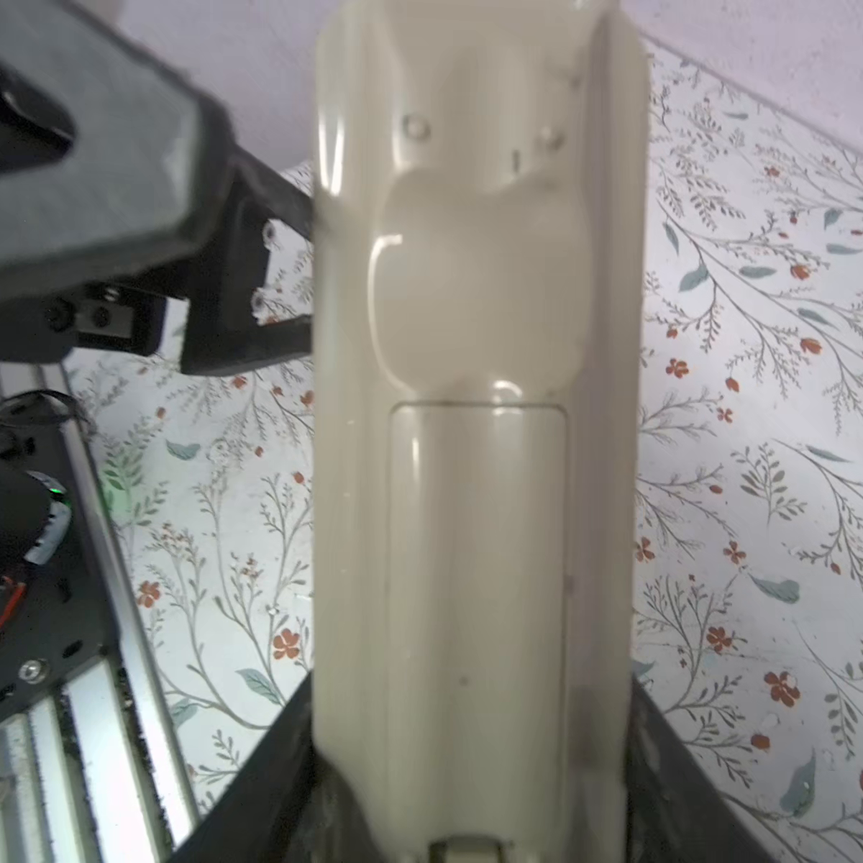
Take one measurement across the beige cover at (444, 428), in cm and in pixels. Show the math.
True size ≈ 4.6 cm
Opposite edges: (316, 426), (635, 432)
Apparent size = √((635 - 316)² + (432 - 426)²) = 319 px
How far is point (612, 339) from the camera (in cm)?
6.7
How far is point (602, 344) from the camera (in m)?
0.066
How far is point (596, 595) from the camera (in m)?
0.069
